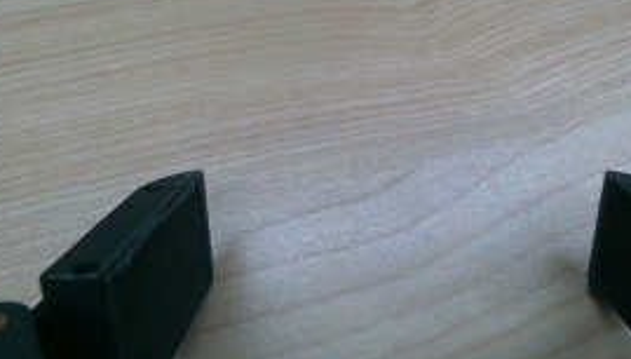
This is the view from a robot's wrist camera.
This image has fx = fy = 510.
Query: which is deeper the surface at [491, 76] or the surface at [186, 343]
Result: the surface at [491, 76]
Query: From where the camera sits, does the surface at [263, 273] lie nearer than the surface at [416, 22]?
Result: yes
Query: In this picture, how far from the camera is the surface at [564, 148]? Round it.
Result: about 0.11m
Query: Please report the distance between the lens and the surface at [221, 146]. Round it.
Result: about 0.12m
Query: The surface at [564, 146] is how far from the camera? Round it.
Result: about 0.11m
